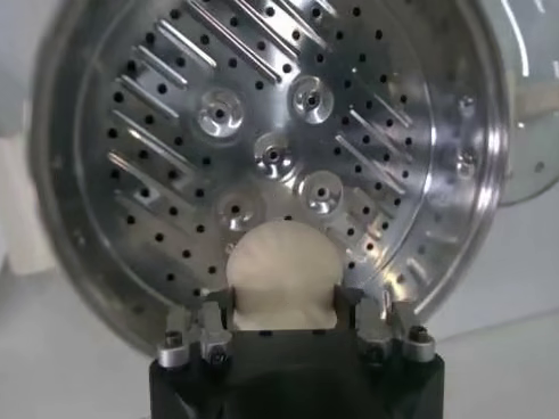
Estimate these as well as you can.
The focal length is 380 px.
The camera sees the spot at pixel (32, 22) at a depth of 35 cm.
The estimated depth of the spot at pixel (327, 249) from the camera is 23 cm.
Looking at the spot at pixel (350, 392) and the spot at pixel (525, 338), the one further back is the spot at pixel (525, 338).
